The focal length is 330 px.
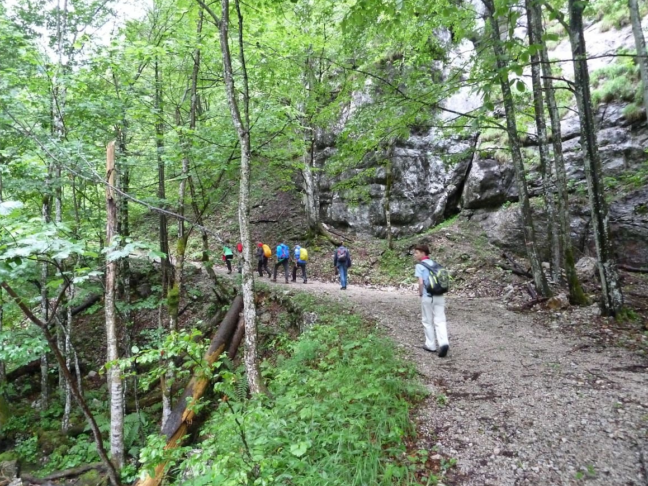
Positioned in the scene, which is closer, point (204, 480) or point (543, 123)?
point (204, 480)

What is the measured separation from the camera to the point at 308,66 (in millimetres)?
14537

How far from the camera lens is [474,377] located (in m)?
5.05

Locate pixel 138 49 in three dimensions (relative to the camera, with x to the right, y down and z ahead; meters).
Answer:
(-3.85, -4.03, 6.87)

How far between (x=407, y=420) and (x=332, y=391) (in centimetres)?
114

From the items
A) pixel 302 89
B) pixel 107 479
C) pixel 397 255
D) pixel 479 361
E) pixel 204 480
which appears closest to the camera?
pixel 204 480

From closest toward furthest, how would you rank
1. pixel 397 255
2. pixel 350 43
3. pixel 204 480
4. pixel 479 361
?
pixel 204 480, pixel 479 361, pixel 350 43, pixel 397 255

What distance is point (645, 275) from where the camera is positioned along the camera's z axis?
9.82 metres

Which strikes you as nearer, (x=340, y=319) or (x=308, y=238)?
(x=340, y=319)

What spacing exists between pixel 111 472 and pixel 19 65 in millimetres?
10265

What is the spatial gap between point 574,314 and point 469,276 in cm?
549

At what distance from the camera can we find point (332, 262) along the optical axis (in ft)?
56.0

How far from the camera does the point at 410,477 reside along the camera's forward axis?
3.07 metres

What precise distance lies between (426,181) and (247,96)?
13.9 meters

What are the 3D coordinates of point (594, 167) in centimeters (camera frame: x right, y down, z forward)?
(559, -155, 684)

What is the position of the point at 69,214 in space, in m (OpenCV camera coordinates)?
(-8.59, -0.95, 11.13)

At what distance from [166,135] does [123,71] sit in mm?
1892

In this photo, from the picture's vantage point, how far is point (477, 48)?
6.70 meters

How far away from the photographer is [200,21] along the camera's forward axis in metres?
9.27

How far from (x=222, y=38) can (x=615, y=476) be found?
7.87 m

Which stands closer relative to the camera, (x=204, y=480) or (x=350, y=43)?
(x=204, y=480)

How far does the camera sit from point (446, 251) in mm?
15006

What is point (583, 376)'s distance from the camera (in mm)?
4666
